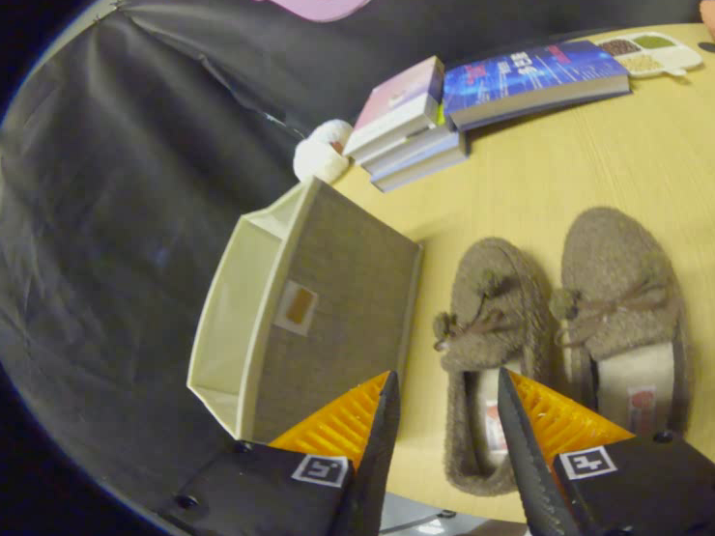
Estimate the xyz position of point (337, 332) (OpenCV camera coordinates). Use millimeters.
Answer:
(-18, 61, 259)

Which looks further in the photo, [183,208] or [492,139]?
[183,208]

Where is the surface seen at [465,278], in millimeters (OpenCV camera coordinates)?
(82, 10, 232)

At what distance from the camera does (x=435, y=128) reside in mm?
379

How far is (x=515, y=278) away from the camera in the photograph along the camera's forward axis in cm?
19.6

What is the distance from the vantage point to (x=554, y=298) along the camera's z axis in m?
0.17

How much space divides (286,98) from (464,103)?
0.70m

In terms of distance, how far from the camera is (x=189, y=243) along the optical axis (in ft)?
2.63

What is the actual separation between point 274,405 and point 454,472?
13.0 centimetres

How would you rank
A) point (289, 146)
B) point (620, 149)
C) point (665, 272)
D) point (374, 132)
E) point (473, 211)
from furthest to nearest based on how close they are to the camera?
point (289, 146), point (374, 132), point (473, 211), point (620, 149), point (665, 272)

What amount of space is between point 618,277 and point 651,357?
0.06 m

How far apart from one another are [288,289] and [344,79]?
0.79m

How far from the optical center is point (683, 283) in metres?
0.14

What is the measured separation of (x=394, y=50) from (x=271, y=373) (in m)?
0.82

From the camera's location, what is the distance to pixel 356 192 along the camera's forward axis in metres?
0.57

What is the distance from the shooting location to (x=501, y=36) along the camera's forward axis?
481 millimetres

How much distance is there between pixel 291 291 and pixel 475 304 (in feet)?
0.43

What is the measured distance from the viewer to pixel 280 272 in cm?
22.5

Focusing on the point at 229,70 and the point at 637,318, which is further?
the point at 229,70

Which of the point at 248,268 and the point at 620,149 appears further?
the point at 248,268

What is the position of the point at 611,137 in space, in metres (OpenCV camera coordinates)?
(0.263, -0.167, 0.233)

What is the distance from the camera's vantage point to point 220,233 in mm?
867

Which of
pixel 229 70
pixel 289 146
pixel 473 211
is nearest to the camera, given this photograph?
pixel 473 211
